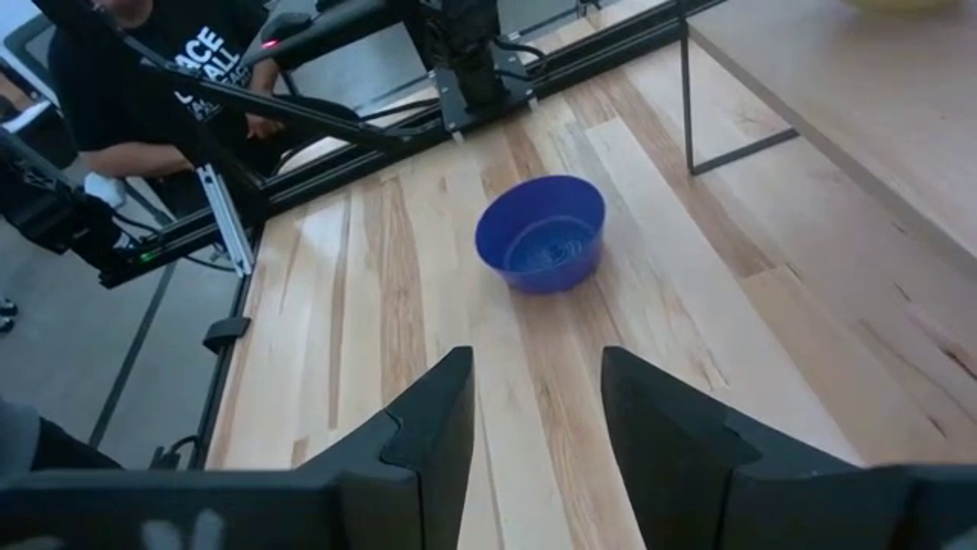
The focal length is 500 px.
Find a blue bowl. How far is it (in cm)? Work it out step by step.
Location: (541, 223)
Edges: (477, 234), (600, 234)
Apparent size = 600 - 477 = 123 px
Physical size ≈ 11.3 cm
Distance from the camera = focal length × physical size / apparent size = 500 × 11.3 / 123 = 45.9 cm
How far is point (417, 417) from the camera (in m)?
0.07
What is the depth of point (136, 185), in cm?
146.1
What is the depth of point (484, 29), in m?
0.57
